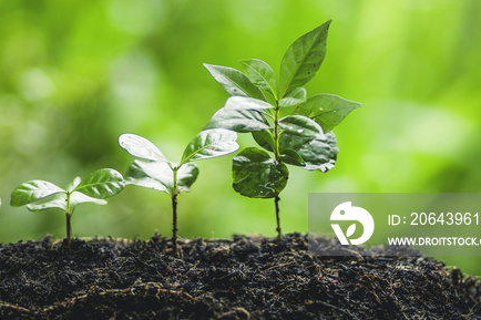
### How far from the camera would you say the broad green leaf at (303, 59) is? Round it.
That's 0.39 m.

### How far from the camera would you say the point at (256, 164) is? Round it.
That's 0.39 m.

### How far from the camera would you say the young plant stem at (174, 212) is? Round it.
That's 0.39 m.

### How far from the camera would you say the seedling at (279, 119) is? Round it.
That's 0.38 m.

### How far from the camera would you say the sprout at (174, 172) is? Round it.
That's 0.40 m.

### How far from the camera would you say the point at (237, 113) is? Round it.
That's 0.37 m.

